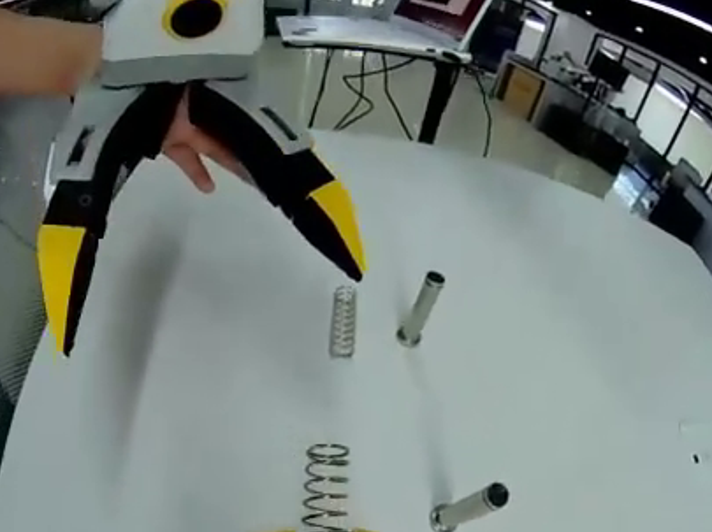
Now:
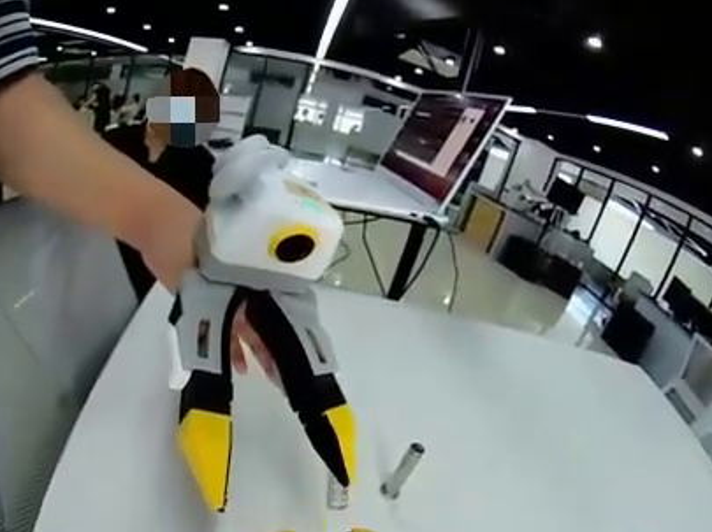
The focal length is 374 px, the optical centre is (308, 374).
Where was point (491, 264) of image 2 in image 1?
[532, 131]
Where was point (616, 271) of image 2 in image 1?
[663, 155]
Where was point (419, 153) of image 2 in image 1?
out of view
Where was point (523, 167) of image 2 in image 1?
[561, 39]
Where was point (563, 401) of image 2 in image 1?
[610, 259]
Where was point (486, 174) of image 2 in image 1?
[522, 44]
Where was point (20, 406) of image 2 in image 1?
[4, 292]
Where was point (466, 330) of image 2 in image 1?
[498, 173]
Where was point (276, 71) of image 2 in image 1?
out of view
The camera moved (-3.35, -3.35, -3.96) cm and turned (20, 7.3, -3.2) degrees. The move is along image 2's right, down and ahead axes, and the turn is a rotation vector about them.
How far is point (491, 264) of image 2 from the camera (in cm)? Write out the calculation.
In image 1: (532, 131)
Lens distortion: too large to triangulate
Estimated depth ≈ 437.4 cm
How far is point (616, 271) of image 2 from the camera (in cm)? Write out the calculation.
In image 1: (663, 155)
Lens distortion: too large to triangulate
Estimated depth ≈ 385.3 cm
